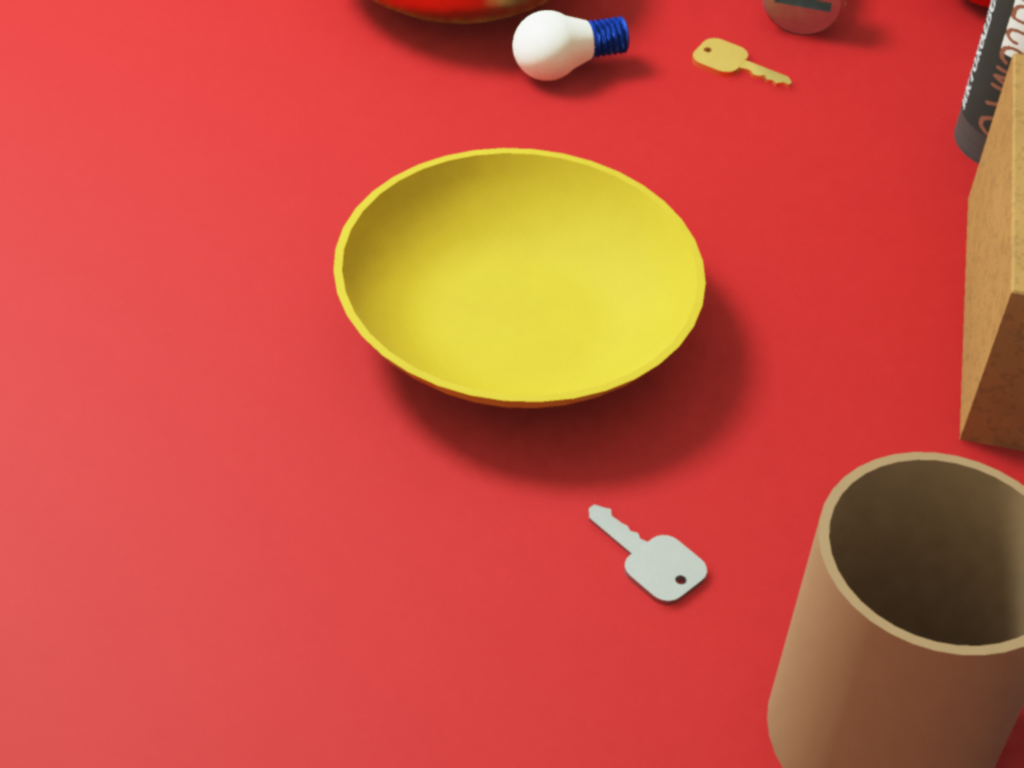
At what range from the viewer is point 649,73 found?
0.80 meters

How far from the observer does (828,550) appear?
1.633 ft

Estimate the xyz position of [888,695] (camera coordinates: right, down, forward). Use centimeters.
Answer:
(10.5, 8.7, 49.6)

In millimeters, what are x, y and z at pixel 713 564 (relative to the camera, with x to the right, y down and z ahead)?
(69, 62, 611)

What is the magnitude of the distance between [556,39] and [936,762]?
14.98 inches

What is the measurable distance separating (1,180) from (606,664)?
333mm

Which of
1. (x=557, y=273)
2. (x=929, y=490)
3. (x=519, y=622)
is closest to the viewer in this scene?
(x=929, y=490)

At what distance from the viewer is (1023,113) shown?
2.199 feet

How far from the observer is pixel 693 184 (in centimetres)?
75.1

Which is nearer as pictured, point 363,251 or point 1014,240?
point 1014,240

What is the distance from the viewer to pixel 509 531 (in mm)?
616

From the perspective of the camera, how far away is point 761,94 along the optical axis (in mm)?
796

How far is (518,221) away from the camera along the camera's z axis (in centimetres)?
71.3

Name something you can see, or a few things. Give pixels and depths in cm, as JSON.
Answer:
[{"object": "bulb", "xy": [565, 43], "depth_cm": 77.5}]

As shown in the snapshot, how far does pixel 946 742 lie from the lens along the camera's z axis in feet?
1.66

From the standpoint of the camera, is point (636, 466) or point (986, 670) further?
point (636, 466)

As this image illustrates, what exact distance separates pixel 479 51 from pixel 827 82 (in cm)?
15.8

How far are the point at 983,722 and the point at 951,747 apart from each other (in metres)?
0.01
